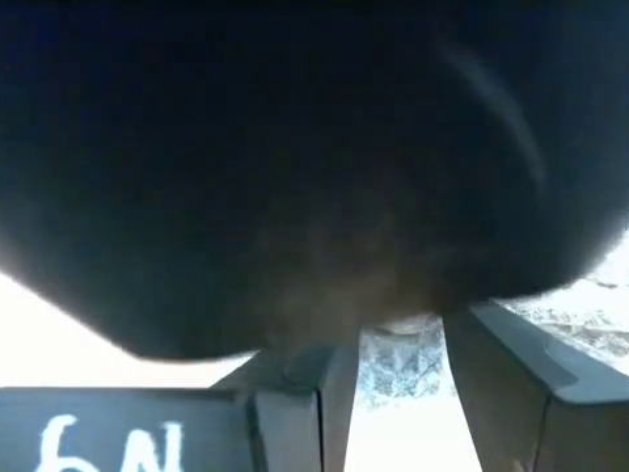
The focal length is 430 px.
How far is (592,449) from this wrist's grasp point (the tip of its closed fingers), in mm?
62

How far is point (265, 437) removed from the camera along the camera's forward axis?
1.74 inches

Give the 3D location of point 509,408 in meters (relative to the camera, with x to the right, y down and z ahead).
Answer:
(0.033, 0.029, 0.068)

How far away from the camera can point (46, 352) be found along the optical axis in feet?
0.643

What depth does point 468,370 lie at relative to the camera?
0.268 feet

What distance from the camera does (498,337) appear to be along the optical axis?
0.245 ft

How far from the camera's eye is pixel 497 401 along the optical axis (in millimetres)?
73

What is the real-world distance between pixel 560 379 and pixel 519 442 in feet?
0.043

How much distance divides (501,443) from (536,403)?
0.017 meters

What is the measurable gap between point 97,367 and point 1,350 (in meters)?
0.039

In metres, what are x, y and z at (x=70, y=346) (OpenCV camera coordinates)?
(-0.108, 0.049, 0.198)

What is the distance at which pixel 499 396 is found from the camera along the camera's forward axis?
0.071m

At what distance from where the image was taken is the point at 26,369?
0.192 m

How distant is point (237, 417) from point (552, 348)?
5.9 cm

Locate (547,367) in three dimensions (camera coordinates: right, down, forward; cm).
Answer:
(3.7, 2.1, 6.3)

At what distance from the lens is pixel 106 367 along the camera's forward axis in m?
0.195

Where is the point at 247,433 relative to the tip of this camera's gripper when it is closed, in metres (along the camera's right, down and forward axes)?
(-0.027, -0.001, -0.069)

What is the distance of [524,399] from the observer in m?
0.063
